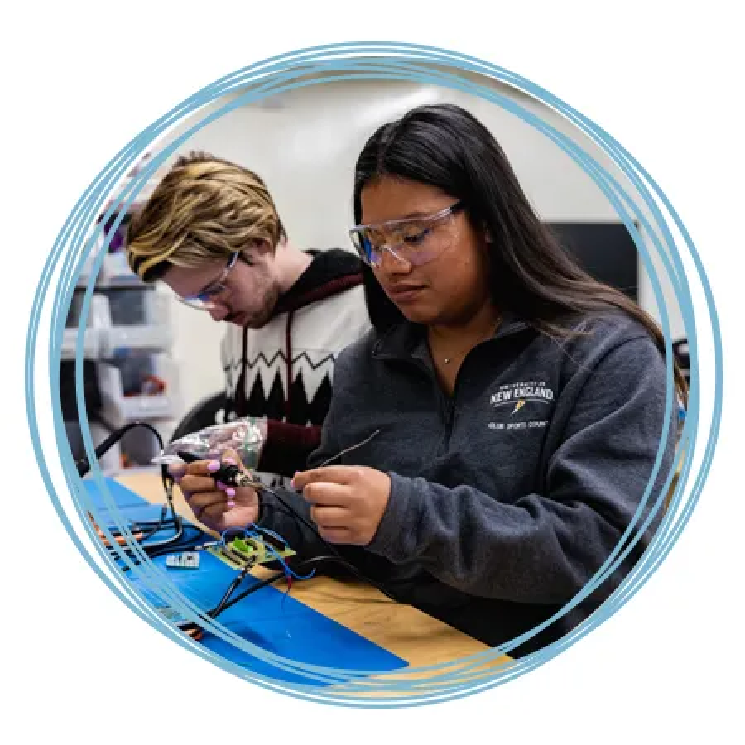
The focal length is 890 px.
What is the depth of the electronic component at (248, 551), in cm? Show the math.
Edges: (204, 545), (294, 554)
Physical size ~ 13.6 cm
Size in pixels = sqrt((294 - 204)**2 + (554 - 545)**2) = 90 px
Depth = focal length * physical size / size in pixels = 890 * 13.6 / 90 = 134.5 cm
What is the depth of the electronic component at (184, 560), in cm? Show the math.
Edges: (164, 560), (199, 560)
Physical size ~ 5.4 cm
Size in pixels = 199 - 164 = 35 px
Depth = focal length * physical size / size in pixels = 890 * 5.4 / 35 = 137.3 cm
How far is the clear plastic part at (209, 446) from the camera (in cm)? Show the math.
Edges: (153, 458), (258, 462)
Physical size ~ 17.5 cm
Size in pixels = sqrt((258 - 153)**2 + (462 - 458)**2) = 105 px
Depth = focal length * physical size / size in pixels = 890 * 17.5 / 105 = 148.3 cm
